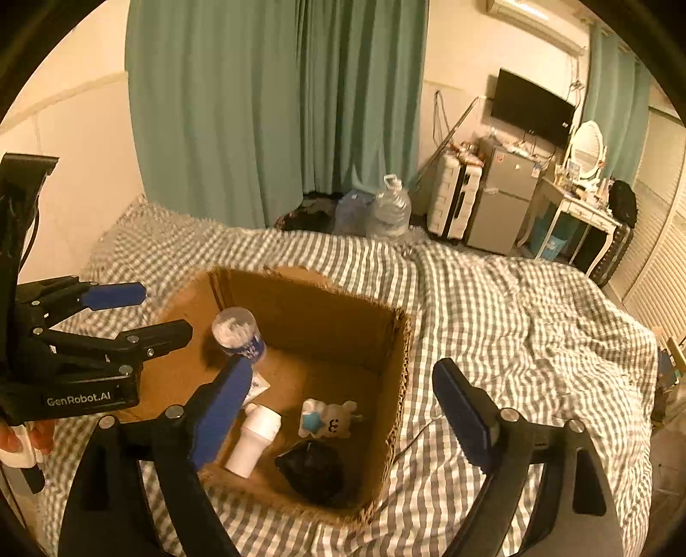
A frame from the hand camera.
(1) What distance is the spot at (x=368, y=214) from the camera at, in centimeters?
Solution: 168.4 cm.
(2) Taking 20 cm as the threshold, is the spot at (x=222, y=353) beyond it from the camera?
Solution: Yes.
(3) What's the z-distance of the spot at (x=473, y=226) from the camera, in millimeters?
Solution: 1678 mm.
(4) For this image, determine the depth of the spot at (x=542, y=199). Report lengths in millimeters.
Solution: 1556 mm.
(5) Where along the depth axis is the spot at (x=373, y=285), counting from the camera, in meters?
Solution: 0.495 m.
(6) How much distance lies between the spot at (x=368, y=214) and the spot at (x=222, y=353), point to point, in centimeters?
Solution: 147.8 cm.
